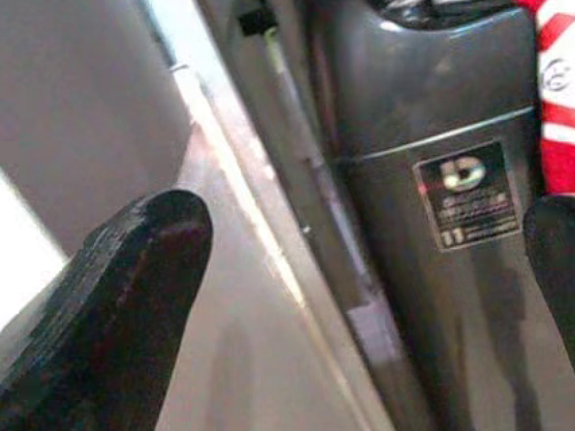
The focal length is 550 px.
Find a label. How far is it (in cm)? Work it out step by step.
Location: (465, 189)
Opposite edges: (425, 209), (511, 185)
Apparent span = √((511 - 425)² + (209 - 185)²) = 89 px
Physical span ≈ 5.3 cm
Distance from the camera = focal length · physical span / apparent span = 550 · 5.3 / 89 = 32.8 cm
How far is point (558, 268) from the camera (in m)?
0.094
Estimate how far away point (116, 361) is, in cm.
6.6
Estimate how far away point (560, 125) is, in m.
0.299
